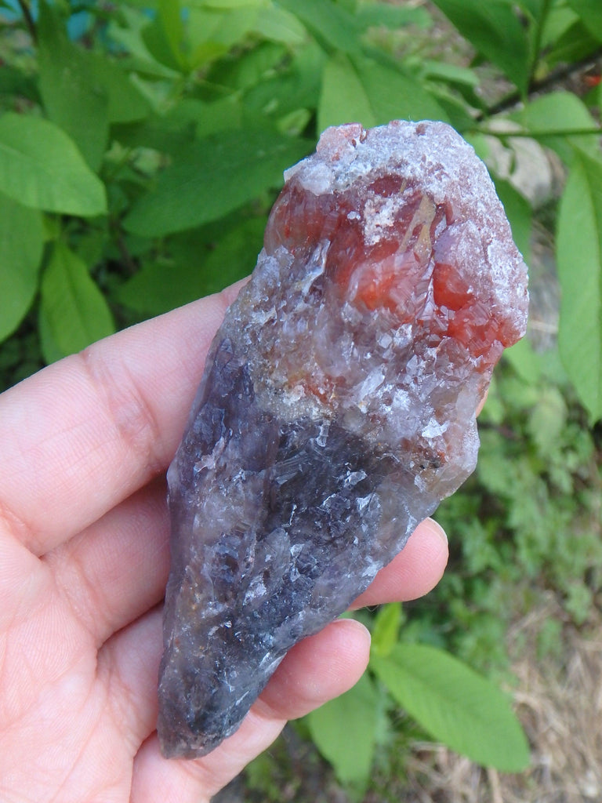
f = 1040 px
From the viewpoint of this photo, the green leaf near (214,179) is 31.8cm away.
